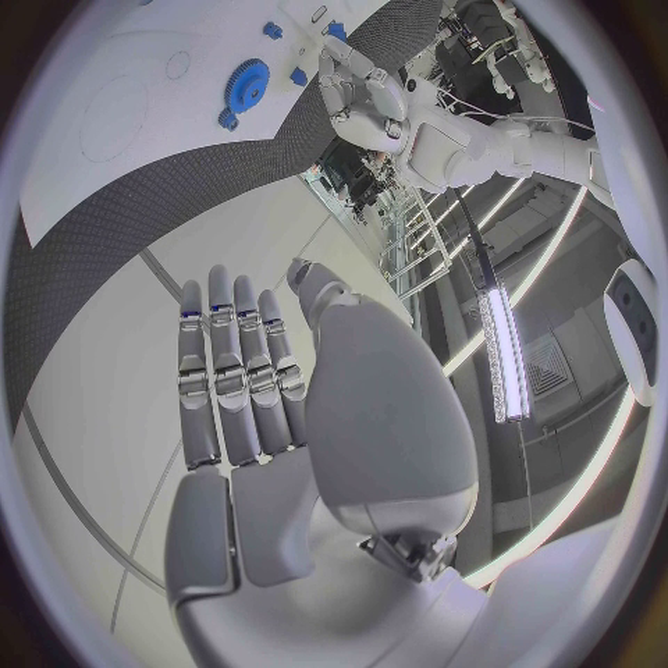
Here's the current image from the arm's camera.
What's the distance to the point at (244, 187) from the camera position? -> 15.5 in.
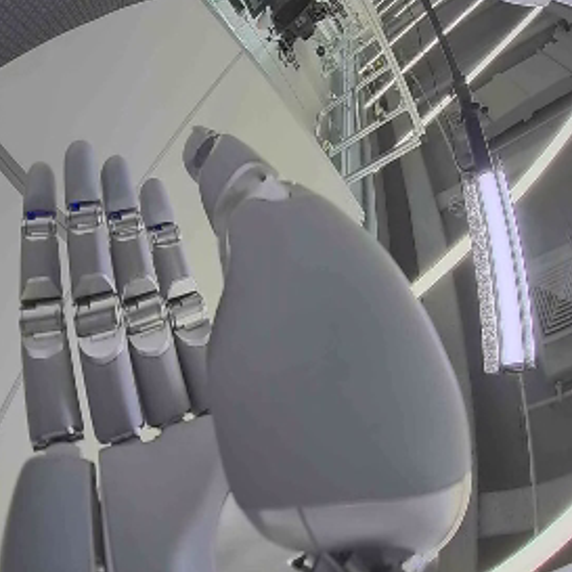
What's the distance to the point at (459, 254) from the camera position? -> 61.1 in.
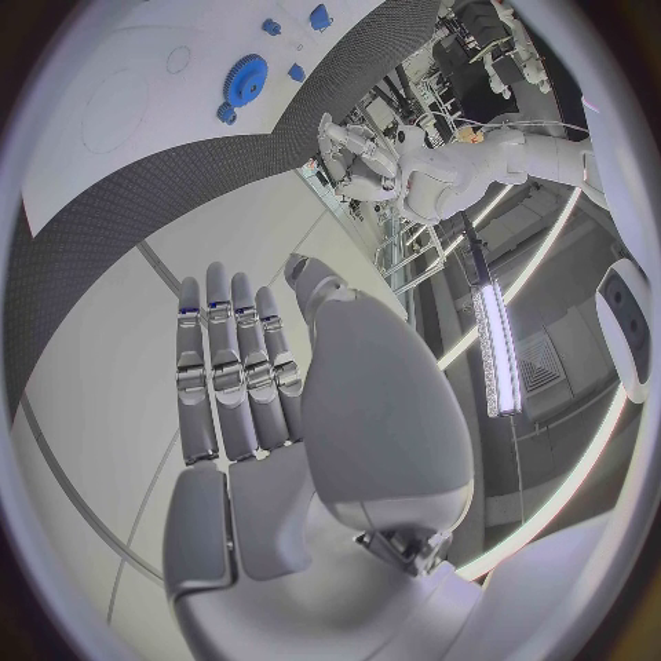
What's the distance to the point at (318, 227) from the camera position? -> 53.3 in.
